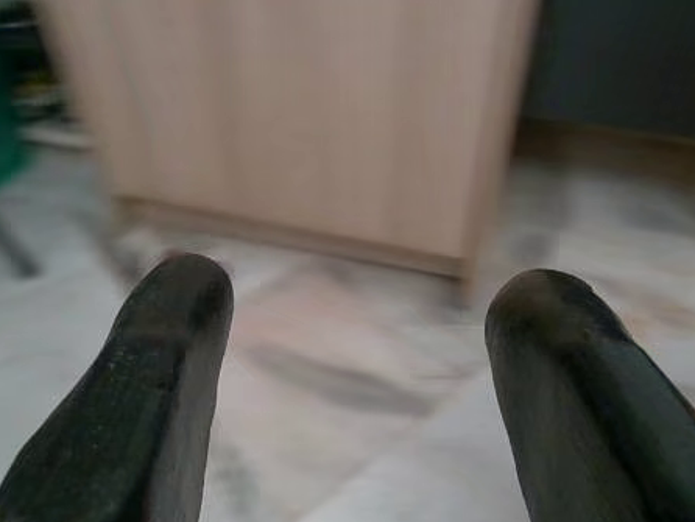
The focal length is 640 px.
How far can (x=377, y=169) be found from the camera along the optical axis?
31.55 inches

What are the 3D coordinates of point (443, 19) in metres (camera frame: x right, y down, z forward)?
(0.097, -0.245, 0.654)

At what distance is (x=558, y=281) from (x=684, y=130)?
859 millimetres

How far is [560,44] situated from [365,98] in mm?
268

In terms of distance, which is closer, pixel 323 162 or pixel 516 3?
pixel 516 3

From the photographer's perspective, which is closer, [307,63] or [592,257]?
[307,63]

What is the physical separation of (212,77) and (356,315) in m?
0.370

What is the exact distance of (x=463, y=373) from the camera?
82.5 centimetres

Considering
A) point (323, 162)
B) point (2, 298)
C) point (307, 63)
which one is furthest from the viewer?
point (2, 298)

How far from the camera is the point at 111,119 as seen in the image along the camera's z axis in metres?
0.867

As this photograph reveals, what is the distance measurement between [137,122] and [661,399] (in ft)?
2.879

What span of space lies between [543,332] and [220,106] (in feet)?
2.540

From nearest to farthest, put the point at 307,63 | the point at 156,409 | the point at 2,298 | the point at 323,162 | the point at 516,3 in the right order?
the point at 156,409, the point at 516,3, the point at 307,63, the point at 323,162, the point at 2,298

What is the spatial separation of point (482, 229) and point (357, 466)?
0.335 m

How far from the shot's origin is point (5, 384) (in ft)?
2.621

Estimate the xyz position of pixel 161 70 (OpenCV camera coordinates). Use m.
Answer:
(-0.238, -0.243, 0.801)

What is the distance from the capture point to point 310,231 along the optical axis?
0.902 metres

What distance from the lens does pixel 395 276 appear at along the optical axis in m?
0.953

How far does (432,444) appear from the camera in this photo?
0.752m

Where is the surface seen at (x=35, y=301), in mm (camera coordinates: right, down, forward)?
(-458, 59, 901)

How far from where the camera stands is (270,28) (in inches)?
28.47

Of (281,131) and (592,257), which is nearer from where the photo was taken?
(281,131)

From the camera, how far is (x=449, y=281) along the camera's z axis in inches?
37.23
